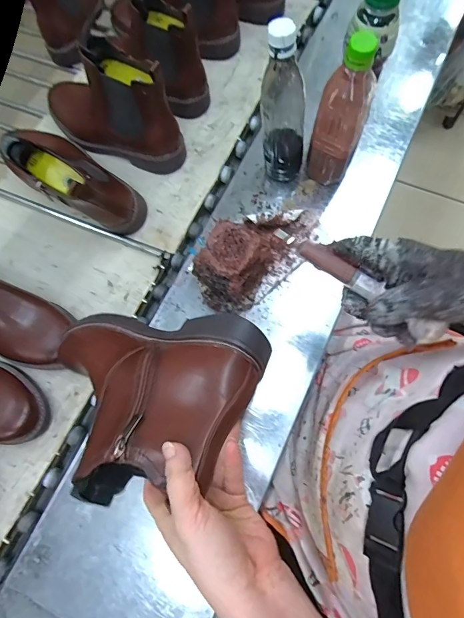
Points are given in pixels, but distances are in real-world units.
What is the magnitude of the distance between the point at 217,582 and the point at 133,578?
272mm

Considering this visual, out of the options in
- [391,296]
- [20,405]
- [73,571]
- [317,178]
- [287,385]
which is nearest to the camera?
[391,296]

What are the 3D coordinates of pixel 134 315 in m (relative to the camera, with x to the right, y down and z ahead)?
(-0.142, 0.009, 0.551)

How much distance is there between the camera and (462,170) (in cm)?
149.5

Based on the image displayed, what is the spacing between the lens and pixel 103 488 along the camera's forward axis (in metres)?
0.32

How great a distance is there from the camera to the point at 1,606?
0.42 meters

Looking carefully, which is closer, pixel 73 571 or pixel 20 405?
pixel 73 571

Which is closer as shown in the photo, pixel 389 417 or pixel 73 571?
pixel 389 417

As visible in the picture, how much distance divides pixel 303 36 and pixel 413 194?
2.749 feet

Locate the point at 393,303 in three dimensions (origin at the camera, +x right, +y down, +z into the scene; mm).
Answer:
(135, -5, 318)

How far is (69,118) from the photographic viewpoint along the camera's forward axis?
0.62 metres

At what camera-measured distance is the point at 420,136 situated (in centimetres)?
142.8

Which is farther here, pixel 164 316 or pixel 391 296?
pixel 164 316

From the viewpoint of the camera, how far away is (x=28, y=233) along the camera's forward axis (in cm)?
61.3

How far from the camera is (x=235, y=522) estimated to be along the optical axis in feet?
0.91

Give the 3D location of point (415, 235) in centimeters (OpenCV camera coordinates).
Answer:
(70.9, -28.5, 146.6)

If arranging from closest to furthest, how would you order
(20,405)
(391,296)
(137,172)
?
(391,296) → (20,405) → (137,172)

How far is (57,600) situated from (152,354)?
0.32 metres

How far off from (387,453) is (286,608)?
145mm

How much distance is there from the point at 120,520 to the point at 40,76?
789 mm

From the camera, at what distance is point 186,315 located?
1.726 feet

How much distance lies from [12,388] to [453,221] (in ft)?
4.86

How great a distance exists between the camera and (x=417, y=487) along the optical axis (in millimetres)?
285
